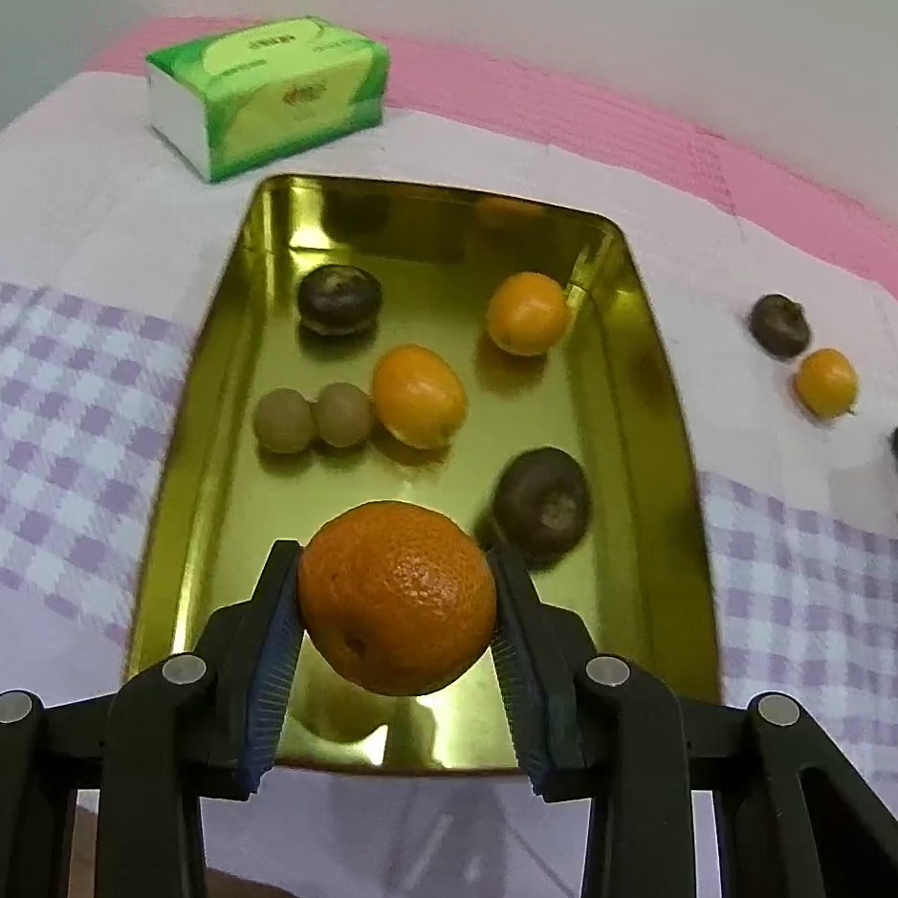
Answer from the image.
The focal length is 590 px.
### In a swap of the green tissue pack at (238, 99) and the orange at (398, 592), is the orange at (398, 592)'s trip across the image toward the right or left?
Left

### From the camera's view, which way should the orange at (398, 592) be slid if it is meant to get closer to the green tissue pack at (238, 99) sideways: left or right?
Left

### If a lidar swept both from the same distance, which of the green tissue pack at (238, 99) or the dark brown round fruit at (339, 298) would it hit with fewer beams?
The dark brown round fruit

### If an opening were sized for the orange at (398, 592) but the green tissue pack at (238, 99) needed to pass through, would it be too narrow or too wide?
Too narrow

